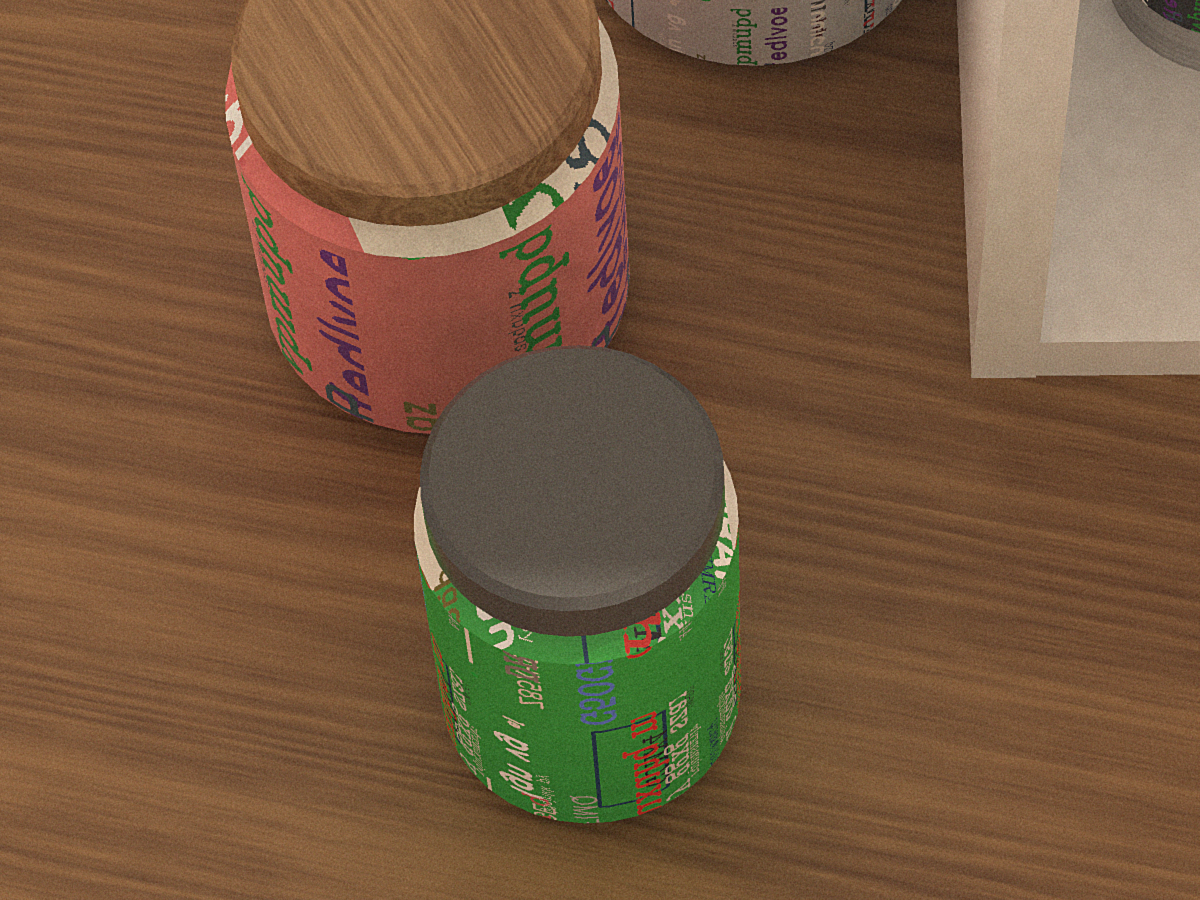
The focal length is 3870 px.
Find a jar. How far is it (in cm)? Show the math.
Pixel: (428, 189)
Opposite edges: (248, 222), (625, 200)
Apparent size = √((625 - 248)² + (222 - 200)²) = 378 px
Real size ≈ 8.5 cm
Depth = focal length · real size / apparent size = 3870 · 8.5 / 378 = 87.0 cm
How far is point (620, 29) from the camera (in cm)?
95.5
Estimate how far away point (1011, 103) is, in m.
0.805
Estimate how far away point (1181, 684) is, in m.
0.860
